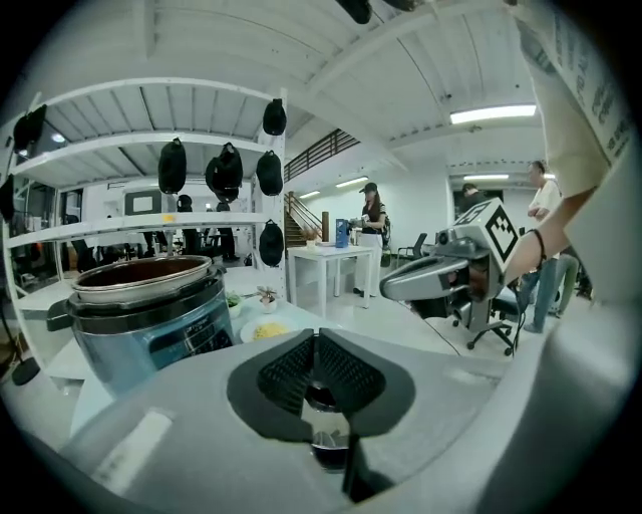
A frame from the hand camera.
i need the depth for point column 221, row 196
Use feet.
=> 2.2ft
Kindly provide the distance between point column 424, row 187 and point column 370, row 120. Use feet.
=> 7.3ft
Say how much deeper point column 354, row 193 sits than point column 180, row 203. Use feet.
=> 10.2ft
